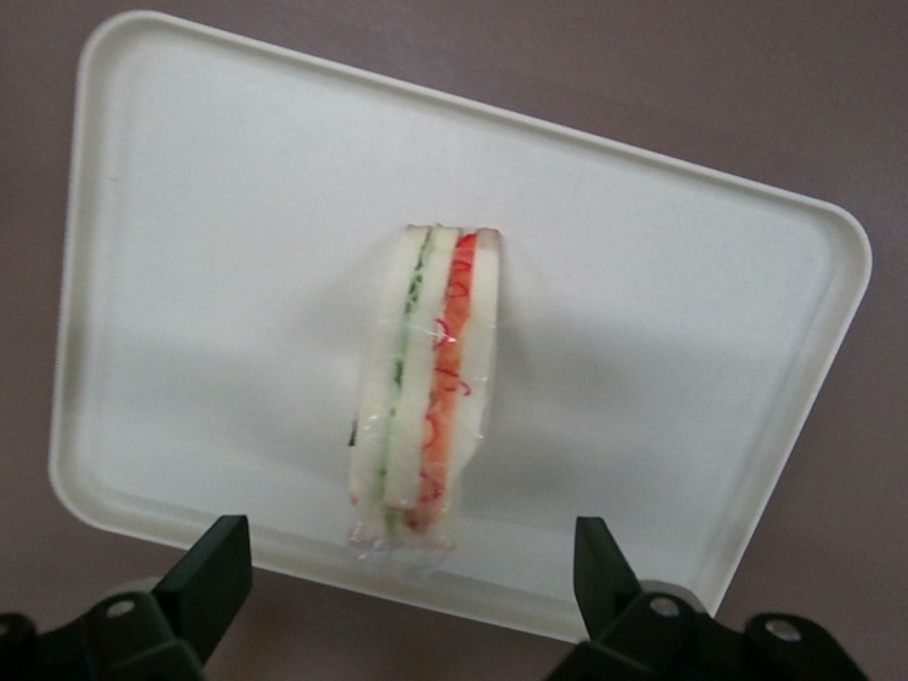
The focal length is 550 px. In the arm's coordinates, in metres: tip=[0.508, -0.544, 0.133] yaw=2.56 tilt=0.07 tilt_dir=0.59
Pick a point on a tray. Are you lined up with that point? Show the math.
Tray: at (683, 297)
Where the gripper would land: (426, 467)
Offset right in the picture ≈ 0.123 m
Offset up in the picture ≈ 0.048 m
Picture right, in the arm's axes = (cos(yaw), sin(yaw)) = (cos(2.56), sin(2.56)) = (-0.836, 0.549)
Picture up, in the arm's axes = (-sin(yaw), cos(yaw)) = (-0.549, -0.836)
Move = offset right · picture right + offset up · picture up = 0.123 · (-0.836, 0.549) + 0.048 · (-0.549, -0.836) = (-0.129, 0.027) m
New position = tip + move = (0.508, -0.544) + (-0.129, 0.027) = (0.379, -0.517) m
Length of the move = √((-0.129)² + 0.027²) = 0.132 m
Lined up (within 0.02 m)? 0.132 ≥ 0.02, so no
